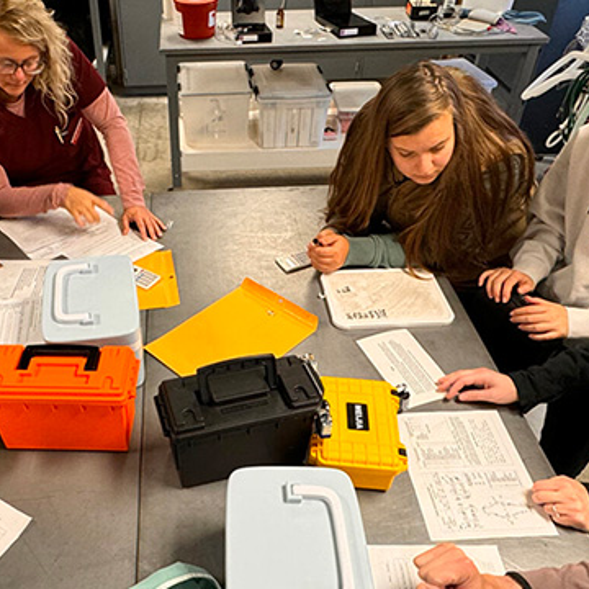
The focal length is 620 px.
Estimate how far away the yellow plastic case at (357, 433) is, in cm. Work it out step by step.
Opposite edges: (358, 379), (358, 489)
Real size ≈ 16.4 cm
Size in the image = 489 − 379 = 110 px
Depth = focal length × real size ÷ size in the image = 620 × 16.4 ÷ 110 = 92.4 cm
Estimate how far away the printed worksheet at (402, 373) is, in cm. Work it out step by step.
Opposite edges: (381, 332), (433, 403)
Real size ≈ 16.7 cm
Size in the image = √((433 − 381)² + (403 − 332)²) = 88 px
Depth = focal length × real size ÷ size in the image = 620 × 16.7 ÷ 88 = 117.7 cm
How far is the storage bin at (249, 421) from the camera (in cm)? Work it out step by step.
Opposite edges: (161, 432), (325, 400)
Real size ≈ 23.6 cm
Size in the image = √((325 − 161)² + (432 − 400)²) = 167 px
Depth = focal length × real size ÷ size in the image = 620 × 23.6 ÷ 167 = 87.6 cm
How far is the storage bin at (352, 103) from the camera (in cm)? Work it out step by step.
Opposite edges: (344, 81), (344, 136)
Real size ≈ 26.3 cm
Size in the image = 136 − 81 = 55 px
Depth = focal length × real size ÷ size in the image = 620 × 26.3 ÷ 55 = 296.5 cm
